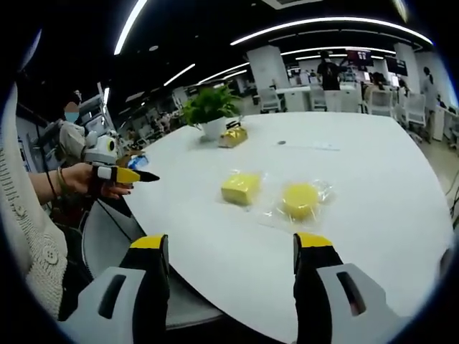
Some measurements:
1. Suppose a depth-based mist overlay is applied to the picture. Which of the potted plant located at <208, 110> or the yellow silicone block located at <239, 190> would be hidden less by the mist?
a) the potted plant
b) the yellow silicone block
b
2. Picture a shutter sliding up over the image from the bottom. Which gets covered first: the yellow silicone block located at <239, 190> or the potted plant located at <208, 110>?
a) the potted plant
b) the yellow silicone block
b
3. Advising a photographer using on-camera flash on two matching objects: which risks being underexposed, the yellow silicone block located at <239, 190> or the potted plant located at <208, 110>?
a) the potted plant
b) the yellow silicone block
a
